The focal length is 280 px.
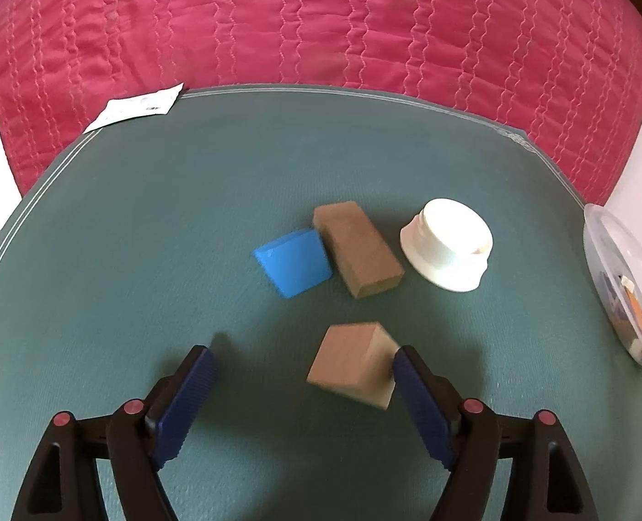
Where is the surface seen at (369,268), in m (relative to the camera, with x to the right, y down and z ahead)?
(0.025, 0.004, 0.143)

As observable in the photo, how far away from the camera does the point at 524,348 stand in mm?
135

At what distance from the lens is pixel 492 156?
0.299 m

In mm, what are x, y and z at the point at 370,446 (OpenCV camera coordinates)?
(22, 79, 100)

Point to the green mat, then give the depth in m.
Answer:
(121, 249), 0.152 m

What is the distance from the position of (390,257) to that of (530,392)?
0.118 meters

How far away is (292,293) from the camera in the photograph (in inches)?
5.57

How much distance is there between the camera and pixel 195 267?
5.90 inches

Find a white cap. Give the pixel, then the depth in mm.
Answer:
(448, 244), 148 mm

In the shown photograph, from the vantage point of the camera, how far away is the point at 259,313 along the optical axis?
0.136m

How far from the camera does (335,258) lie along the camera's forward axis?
0.505 ft

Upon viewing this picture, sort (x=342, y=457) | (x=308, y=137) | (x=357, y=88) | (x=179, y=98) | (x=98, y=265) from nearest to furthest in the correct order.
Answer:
(x=342, y=457) → (x=98, y=265) → (x=308, y=137) → (x=179, y=98) → (x=357, y=88)

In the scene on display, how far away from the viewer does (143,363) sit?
0.110 metres

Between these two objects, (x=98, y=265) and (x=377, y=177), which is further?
(x=377, y=177)

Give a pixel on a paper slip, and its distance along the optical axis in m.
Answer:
(135, 109), 0.298 m

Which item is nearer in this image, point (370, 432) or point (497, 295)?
point (370, 432)

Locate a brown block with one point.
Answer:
[359, 249]

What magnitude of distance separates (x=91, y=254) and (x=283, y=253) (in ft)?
0.457

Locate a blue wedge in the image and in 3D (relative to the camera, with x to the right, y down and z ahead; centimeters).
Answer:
(295, 263), at (-1.3, 0.1, 13.8)

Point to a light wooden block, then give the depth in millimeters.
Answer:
[352, 363], 106 millimeters

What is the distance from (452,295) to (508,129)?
0.462 metres

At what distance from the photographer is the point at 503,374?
12.4cm

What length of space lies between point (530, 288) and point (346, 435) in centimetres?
16.5
